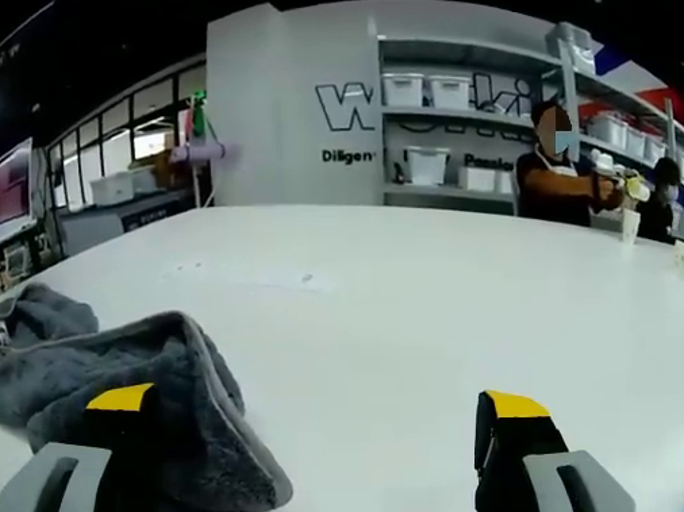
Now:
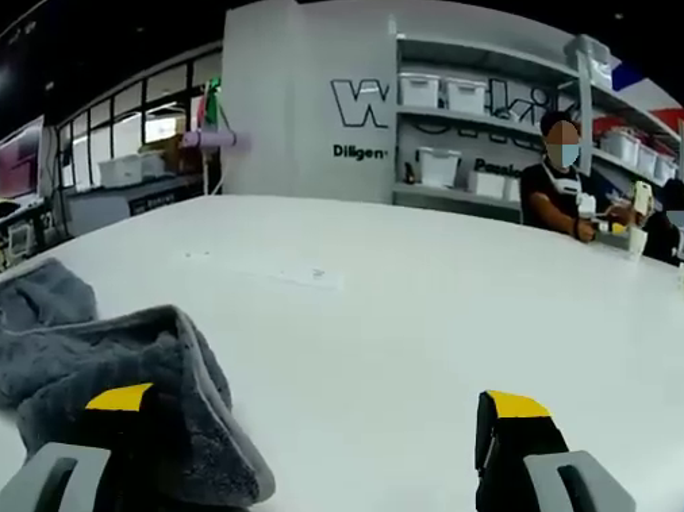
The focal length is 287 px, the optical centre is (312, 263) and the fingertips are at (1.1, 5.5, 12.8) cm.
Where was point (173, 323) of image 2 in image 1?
[180, 329]
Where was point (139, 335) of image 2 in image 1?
[147, 343]
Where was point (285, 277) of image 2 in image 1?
[280, 284]
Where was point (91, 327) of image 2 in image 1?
[98, 338]
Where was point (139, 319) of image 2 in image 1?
[146, 326]
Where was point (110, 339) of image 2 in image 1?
[117, 349]
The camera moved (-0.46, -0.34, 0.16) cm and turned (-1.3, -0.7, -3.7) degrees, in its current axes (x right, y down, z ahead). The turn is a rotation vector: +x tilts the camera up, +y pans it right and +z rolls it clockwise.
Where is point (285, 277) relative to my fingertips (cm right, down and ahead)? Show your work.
In image 1: (280, 284)
Lens distortion: small
Corrected for the turn = (280, 284) rotated by (1.3, 0.7, 3.7) degrees = (283, 275)
Disparity in x = 283 - 285 = -2 px, too small to triangulate
Estimated depth ≈ 38.7 cm
Right of the camera = (x - centre x) × depth / focal length = (285 - 312) × 38.7 / 287 = -3.6 cm
Down from the camera = (y - centre y) × depth / focal length = (277 - 263) × 38.7 / 287 = 1.9 cm
From the fingertips = (right, down, depth) - fingertips = (-3.6, 1.9, 38.7) - (1.1, 5.5, 12.8) = (-4.7, -3.6, 25.9) cm
Between the fingers? no
